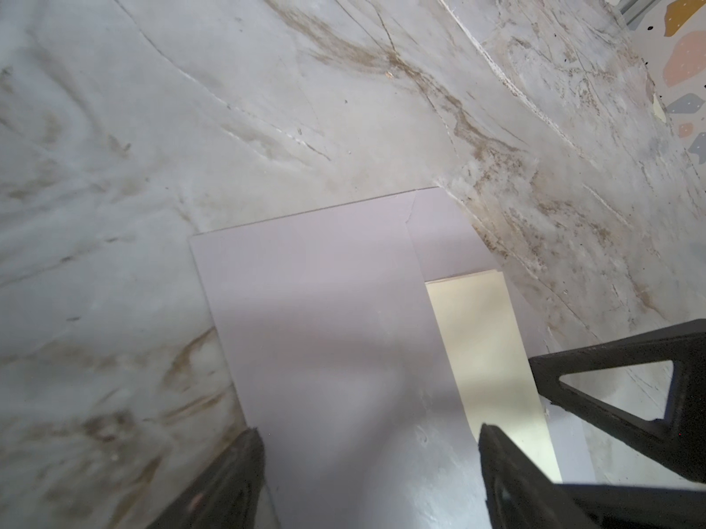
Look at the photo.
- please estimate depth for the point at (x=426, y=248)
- 150mm
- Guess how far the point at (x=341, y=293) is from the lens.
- 125mm
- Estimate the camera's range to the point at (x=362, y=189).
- 148mm
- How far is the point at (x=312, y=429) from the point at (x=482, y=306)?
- 101mm
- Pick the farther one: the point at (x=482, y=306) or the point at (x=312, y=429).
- the point at (x=482, y=306)
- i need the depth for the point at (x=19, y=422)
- 81mm
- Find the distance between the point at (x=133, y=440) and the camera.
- 88mm
